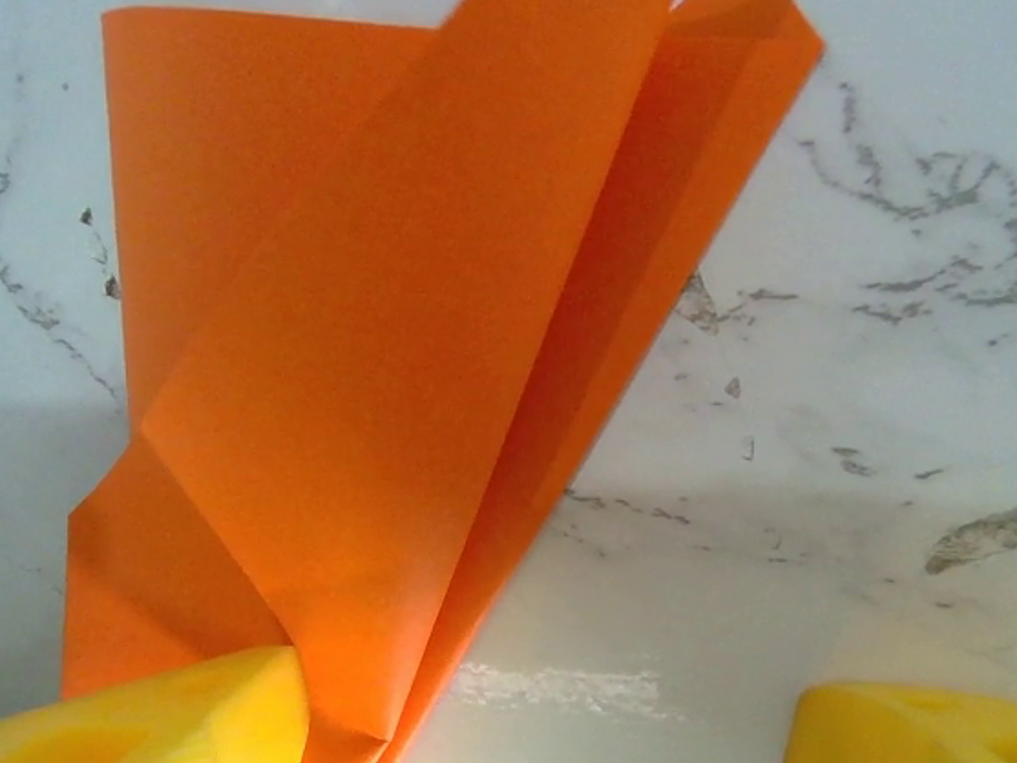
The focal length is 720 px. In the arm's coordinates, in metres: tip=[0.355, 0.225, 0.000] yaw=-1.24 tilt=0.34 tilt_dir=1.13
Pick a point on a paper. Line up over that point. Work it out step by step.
Paper: pixel (400, 369)
Where the gripper would land: (571, 681)
Gap right in the image ≈ -0.020 m
Gap up in the image ≈ 0.042 m
Image right, in the arm's axes = (cos(yaw), sin(yaw)) = (cos(-1.24), sin(-1.24)) = (0.325, -0.946)
Image up, in the arm's axes = (-sin(yaw), cos(yaw)) = (0.946, 0.325)
Move = gap right · image right + gap up · image up = -0.020 · (0.325, -0.946) + 0.042 · (0.946, 0.325) = (0.033, 0.033) m
New position = tip + move = (0.355, 0.225) + (0.033, 0.033) = (0.388, 0.258) m
Distance to move = √(0.033² + 0.033²) = 0.047 m
Lined up before moving (within 0.02 m)? 0.047 ≥ 0.02, so no
